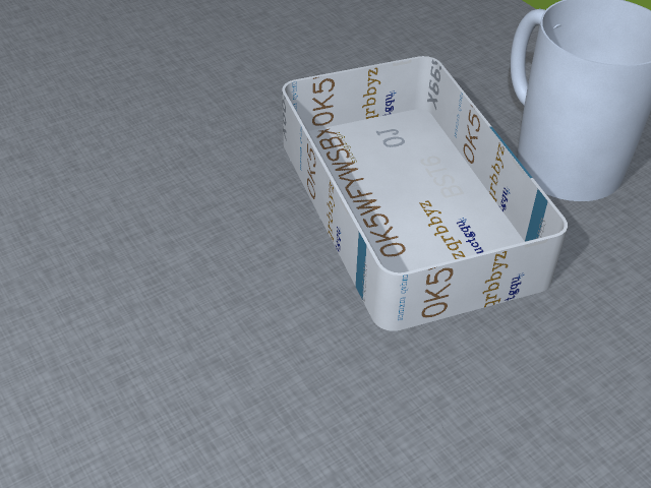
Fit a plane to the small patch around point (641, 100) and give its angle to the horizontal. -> 89°.
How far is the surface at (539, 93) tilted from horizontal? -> 89°.
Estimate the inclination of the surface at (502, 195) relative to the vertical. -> 0°.
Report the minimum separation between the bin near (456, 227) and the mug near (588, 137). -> 0.025 metres.
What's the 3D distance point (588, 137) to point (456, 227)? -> 0.094 metres.
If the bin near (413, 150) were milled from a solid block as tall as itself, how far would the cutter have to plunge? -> 0.043 metres.
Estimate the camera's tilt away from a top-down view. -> 45°.
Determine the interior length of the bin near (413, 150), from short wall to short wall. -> 0.181 metres.
